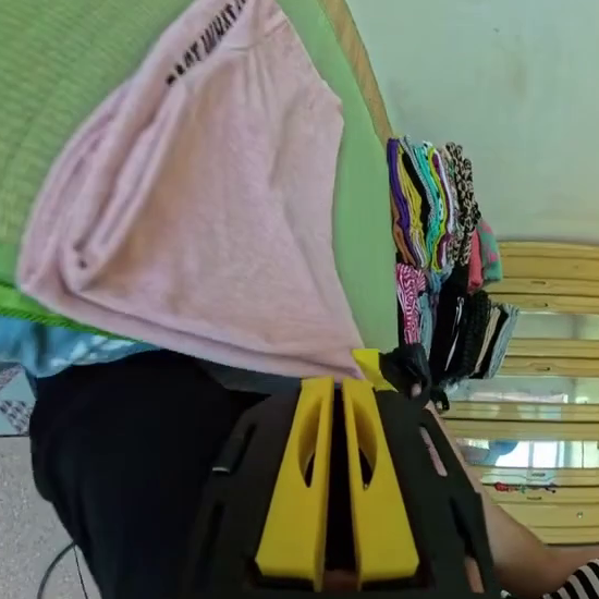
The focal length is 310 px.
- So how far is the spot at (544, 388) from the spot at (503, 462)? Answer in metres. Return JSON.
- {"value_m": 0.762}
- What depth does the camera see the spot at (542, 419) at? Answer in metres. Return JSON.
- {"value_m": 1.941}
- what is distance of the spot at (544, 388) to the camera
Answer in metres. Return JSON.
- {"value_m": 2.040}
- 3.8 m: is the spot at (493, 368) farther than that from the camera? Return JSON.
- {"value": false}
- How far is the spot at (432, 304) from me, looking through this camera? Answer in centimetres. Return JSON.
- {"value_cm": 202.3}
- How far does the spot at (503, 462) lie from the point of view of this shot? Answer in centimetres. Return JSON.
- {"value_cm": 197.8}
